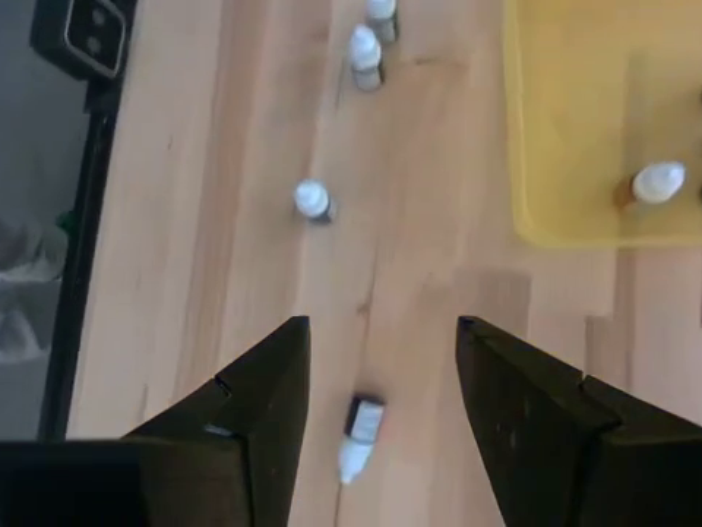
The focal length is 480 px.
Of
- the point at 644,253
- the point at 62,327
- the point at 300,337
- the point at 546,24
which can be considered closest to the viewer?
the point at 300,337

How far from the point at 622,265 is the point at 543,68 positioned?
0.403ft

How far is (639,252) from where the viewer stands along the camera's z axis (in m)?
0.260

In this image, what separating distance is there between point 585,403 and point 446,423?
0.695 ft

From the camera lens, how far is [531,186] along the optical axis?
0.273 m

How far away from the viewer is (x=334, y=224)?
0.289 m

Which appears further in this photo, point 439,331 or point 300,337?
point 439,331

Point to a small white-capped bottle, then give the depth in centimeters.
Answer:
[357, 435], 25.5 centimeters

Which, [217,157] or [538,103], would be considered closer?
[538,103]

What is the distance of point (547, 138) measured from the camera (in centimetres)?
27.4

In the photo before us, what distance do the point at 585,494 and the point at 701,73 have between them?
0.294m

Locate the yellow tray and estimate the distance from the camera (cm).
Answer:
[584, 147], 27.1 cm

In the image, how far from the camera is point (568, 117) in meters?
0.274

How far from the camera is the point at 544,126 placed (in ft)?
0.904

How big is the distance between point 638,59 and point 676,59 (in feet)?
0.065

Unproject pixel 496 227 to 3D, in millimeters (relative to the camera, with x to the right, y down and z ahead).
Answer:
(84, -21, 274)

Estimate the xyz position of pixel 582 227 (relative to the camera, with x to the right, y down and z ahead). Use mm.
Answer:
(130, -20, 266)

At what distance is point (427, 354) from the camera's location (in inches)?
10.74

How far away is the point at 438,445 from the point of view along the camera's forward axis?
0.875 ft
